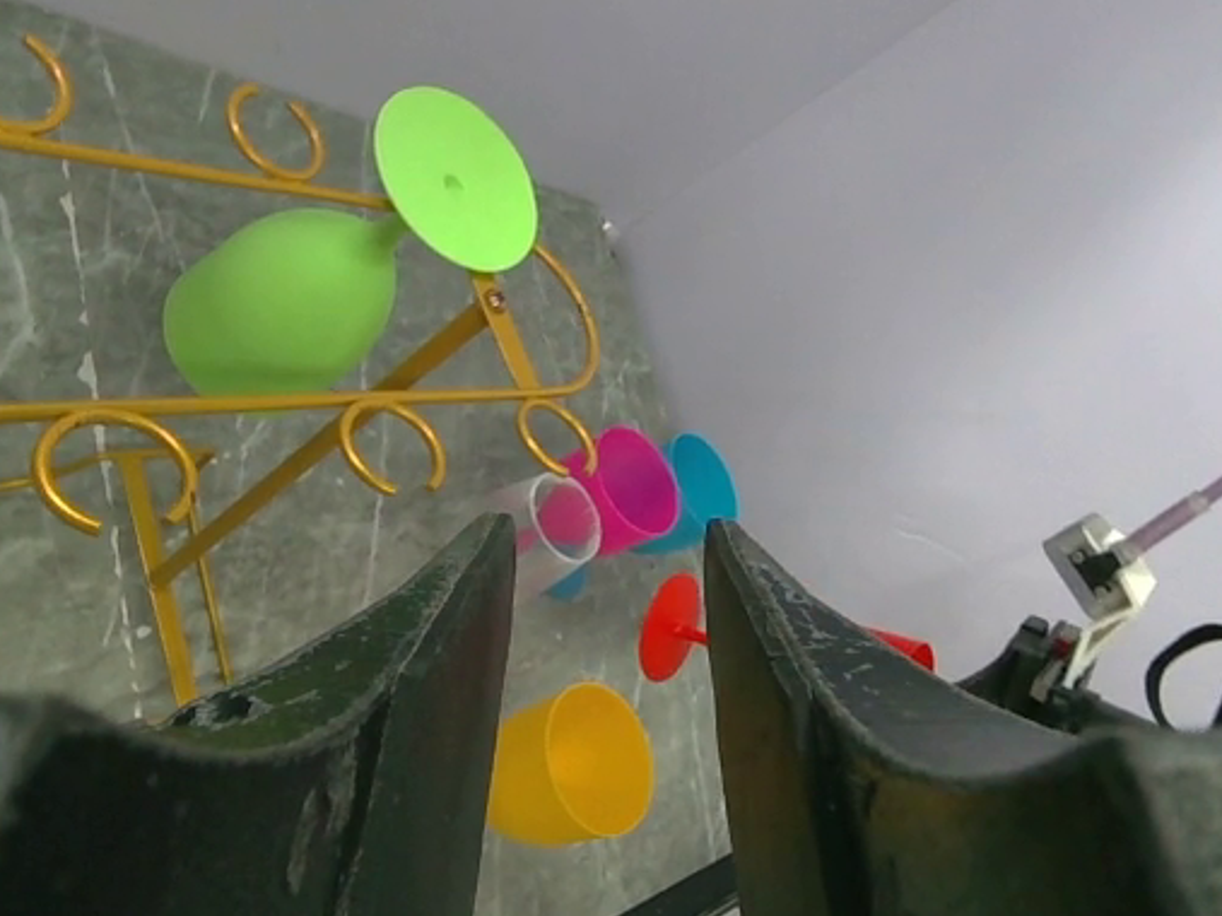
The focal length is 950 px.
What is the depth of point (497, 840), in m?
0.647
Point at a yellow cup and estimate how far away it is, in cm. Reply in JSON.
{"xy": [574, 753], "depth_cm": 57.0}
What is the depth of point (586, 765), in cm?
56.4
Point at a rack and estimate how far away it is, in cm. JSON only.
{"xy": [478, 319], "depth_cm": 34.8}
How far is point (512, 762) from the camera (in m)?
0.514
